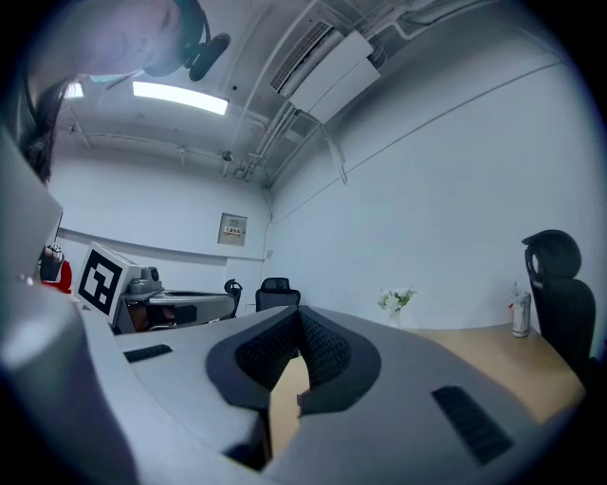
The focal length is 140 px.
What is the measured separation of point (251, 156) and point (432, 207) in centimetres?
260.5

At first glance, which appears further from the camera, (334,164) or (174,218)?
(174,218)

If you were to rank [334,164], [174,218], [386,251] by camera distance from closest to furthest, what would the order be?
[386,251]
[334,164]
[174,218]

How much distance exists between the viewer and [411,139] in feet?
2.695

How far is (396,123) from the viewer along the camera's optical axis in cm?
91.3

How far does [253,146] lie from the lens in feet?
7.429

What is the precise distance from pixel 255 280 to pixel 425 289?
2.369 metres

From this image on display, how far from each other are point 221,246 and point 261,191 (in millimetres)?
1403

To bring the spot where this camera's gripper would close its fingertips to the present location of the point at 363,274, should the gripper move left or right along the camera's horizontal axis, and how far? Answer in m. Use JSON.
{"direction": "right", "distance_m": 0.519}

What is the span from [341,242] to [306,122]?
78.71 inches

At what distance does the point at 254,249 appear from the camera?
8.332 ft

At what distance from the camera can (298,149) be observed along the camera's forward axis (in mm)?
2065

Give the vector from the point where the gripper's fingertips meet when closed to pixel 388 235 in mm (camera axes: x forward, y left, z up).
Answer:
(851, -656, 70)

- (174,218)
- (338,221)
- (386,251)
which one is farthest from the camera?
(174,218)

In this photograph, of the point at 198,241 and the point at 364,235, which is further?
the point at 198,241

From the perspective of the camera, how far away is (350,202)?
129.5cm

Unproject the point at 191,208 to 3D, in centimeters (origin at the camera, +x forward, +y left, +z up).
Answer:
(206.8, 186.0, 49.1)

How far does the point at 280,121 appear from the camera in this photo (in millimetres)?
1647

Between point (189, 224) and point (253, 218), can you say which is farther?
point (253, 218)

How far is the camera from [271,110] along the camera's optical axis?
66.13 inches

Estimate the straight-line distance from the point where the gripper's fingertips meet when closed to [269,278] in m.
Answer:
1.568

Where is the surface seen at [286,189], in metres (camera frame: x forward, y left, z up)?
(2.439, 0.238, 0.842)

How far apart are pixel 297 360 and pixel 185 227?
2.433 meters

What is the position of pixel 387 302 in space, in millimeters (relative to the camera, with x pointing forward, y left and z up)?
(541, -383, -287)

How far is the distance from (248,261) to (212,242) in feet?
2.267

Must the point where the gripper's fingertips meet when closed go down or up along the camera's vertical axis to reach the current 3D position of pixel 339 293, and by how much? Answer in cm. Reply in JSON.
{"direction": "down", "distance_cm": 46.4}

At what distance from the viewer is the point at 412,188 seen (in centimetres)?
83.3
